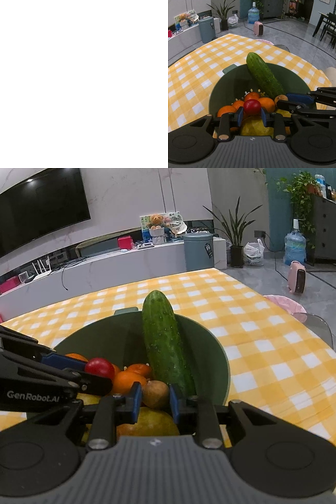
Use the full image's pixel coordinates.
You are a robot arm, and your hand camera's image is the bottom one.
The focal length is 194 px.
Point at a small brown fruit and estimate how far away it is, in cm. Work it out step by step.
Position in the image: (155, 394)
Edge pixels: (154, 409), (156, 380)
Size in pixels = √((156 − 154)² + (409 − 380)²) = 29 px
Actual size ≈ 2.4 cm
Depth = focal length × actual size / size in pixels = 194 × 2.4 / 29 = 16.1 cm
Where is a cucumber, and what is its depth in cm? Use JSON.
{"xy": [163, 344], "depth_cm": 18.7}
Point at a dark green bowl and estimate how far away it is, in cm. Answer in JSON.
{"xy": [213, 349], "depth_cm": 18.4}
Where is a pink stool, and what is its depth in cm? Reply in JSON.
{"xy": [285, 304], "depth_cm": 70.4}
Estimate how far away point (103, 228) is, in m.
1.609
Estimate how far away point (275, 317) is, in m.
0.322
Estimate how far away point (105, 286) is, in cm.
169.9
